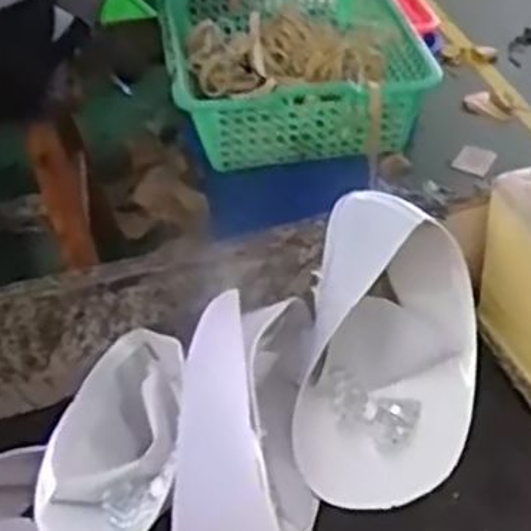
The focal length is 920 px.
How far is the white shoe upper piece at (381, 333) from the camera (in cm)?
55.1
